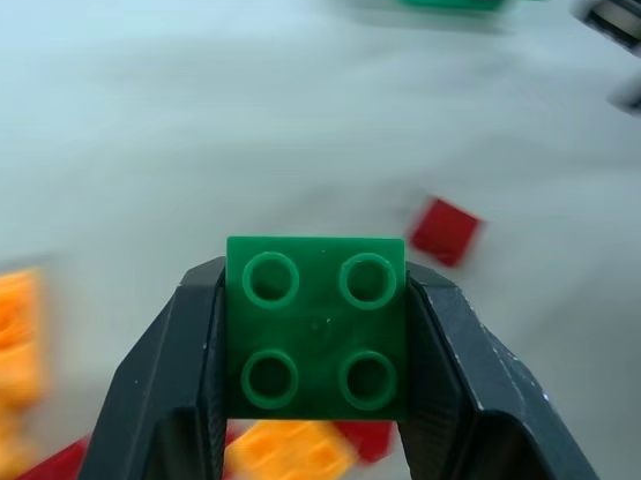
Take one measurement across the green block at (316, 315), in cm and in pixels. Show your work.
Real size: about 3.1 cm
Edges: (315, 417), (317, 237)
Size in the image = sqrt((317 - 315)^2 + (417 - 237)^2) = 180 px
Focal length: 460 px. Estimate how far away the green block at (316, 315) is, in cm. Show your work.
Depth = focal length * real size / size in the image = 460 * 3.1 / 180 = 7.9 cm
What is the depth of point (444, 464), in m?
0.062
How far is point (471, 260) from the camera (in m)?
0.238
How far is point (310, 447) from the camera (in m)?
0.157
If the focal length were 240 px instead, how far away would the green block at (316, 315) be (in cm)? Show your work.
Depth = focal length * real size / size in the image = 240 * 3.1 / 180 = 4.1 cm
